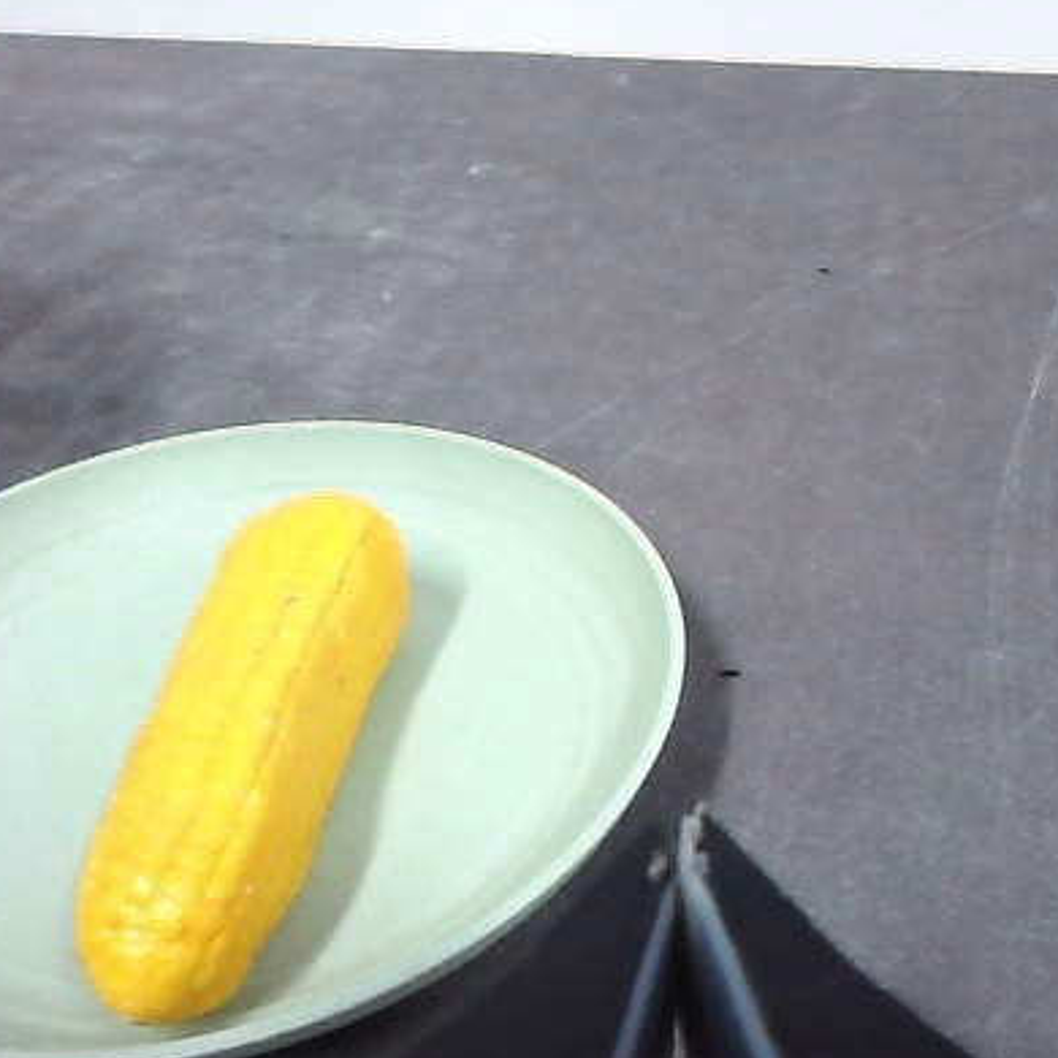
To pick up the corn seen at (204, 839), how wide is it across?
approx. 3.8 cm
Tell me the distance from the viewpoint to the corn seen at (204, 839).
approx. 21.5 cm
